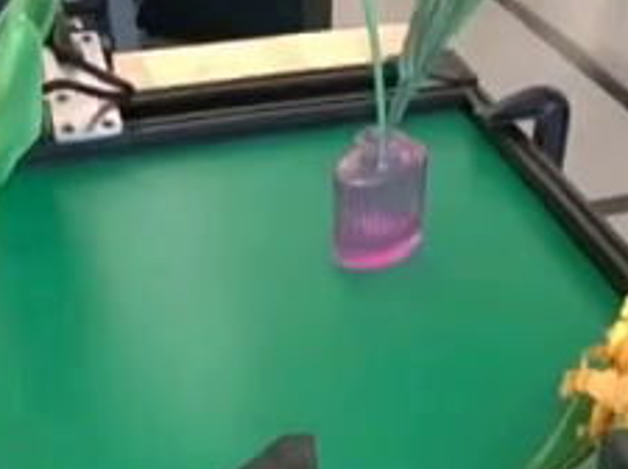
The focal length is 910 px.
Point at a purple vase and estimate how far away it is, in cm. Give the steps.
Pixel: (380, 171)
Edge pixels: (377, 270), (381, 150)
Size in the image = √((381 - 377)² + (270 - 150)²) = 120 px
Physical size ≈ 7.8 cm
Distance from the camera = focal length × physical size / size in the image = 910 × 7.8 / 120 = 59.1 cm
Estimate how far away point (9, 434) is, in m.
0.479
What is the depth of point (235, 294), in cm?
57.2
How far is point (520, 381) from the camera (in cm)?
51.8
